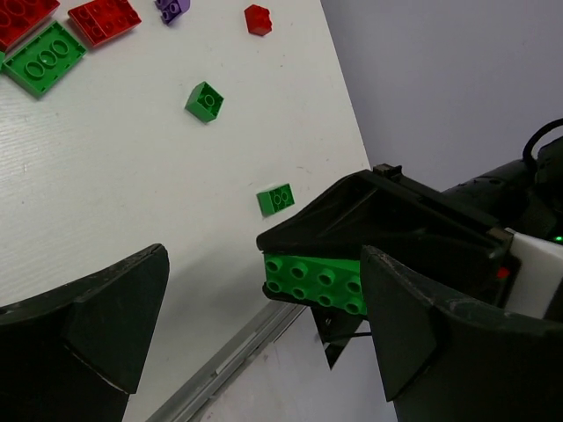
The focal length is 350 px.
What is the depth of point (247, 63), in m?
0.484
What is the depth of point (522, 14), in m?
0.541
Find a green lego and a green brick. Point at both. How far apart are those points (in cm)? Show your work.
Green lego: pixel (44, 61), depth ~ 28.9 cm
Green brick: pixel (276, 200), depth ~ 47.6 cm
Gap across the image ~ 22.6 cm
Depth gap = 47.6 - 28.9 = 18.7 cm
Total distance = sqrt(gap across the image**2 + depth gap**2) = sqrt(22.6**2 + 18.7**2) = 29.3 cm
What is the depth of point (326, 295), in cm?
19.6
